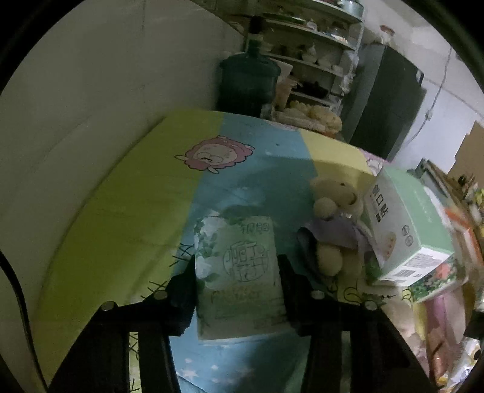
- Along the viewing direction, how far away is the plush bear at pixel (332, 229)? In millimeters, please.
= 121
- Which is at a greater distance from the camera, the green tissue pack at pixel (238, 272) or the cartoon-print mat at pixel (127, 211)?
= cartoon-print mat
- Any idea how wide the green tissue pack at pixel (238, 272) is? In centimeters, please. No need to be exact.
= 4
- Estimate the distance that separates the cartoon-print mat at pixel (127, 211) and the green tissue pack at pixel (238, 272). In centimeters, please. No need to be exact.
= 12
